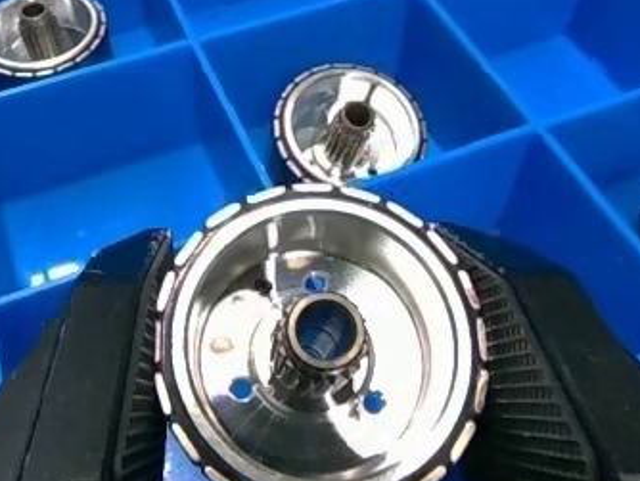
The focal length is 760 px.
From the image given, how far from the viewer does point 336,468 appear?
0.266 feet

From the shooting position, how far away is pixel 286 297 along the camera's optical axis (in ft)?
0.291

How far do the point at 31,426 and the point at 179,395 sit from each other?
18 millimetres

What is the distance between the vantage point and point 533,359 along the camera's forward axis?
0.253ft

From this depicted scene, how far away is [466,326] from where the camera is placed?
0.280ft

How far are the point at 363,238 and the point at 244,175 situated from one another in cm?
6.3

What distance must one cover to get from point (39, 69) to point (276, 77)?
0.174ft

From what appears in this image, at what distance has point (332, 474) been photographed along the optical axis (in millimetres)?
81

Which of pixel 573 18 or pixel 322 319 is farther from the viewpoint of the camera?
pixel 573 18

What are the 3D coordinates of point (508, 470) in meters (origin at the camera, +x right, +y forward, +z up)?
(0.019, 0.082, -0.023)

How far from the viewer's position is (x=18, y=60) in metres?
0.160

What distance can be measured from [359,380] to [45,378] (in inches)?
1.32

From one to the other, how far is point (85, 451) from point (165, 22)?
130 millimetres

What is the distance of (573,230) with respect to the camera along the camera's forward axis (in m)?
0.141

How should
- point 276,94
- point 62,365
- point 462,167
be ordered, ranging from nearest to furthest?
point 62,365, point 462,167, point 276,94

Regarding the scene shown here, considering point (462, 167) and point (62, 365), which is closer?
point (62, 365)

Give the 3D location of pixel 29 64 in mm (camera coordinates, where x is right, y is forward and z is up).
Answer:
(-64, 159, 39)

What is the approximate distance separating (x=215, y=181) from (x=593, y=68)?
100mm

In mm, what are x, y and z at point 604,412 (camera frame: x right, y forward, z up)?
(24, 70, -14)

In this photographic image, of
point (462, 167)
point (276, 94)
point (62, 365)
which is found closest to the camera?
point (62, 365)

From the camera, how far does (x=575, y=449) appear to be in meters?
0.069

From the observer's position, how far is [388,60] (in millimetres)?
180
